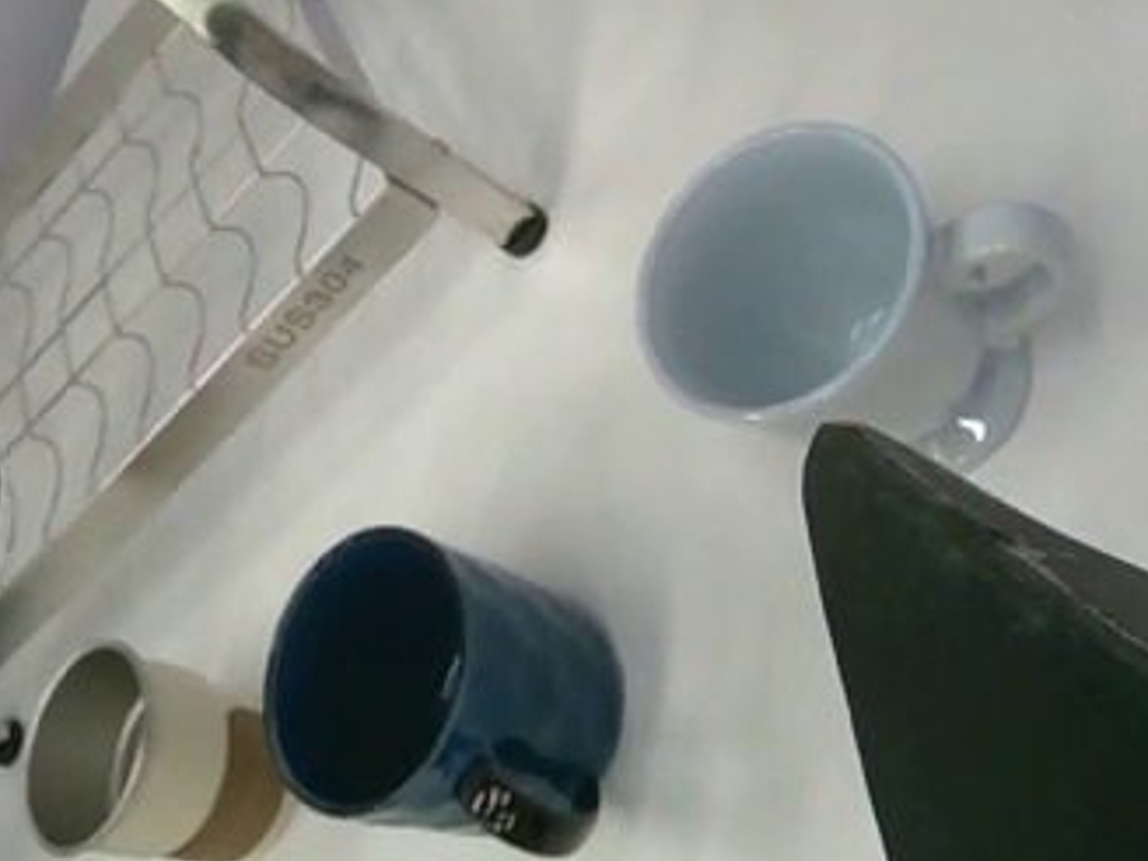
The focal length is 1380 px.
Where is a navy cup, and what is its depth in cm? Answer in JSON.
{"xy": [495, 684], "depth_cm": 40.3}
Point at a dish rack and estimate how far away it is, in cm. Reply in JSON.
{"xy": [208, 194], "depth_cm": 67.7}
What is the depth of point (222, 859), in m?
0.530
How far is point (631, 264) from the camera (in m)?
0.531
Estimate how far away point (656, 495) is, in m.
0.480
